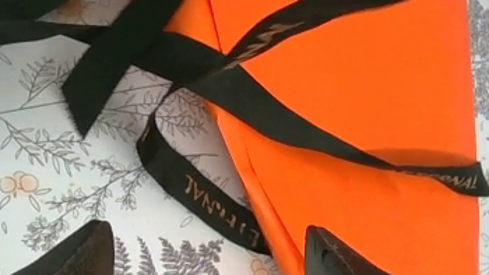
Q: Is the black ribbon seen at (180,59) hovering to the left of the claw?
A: yes
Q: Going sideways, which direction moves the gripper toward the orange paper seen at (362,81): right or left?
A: right
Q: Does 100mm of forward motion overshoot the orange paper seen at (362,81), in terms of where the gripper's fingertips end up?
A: no
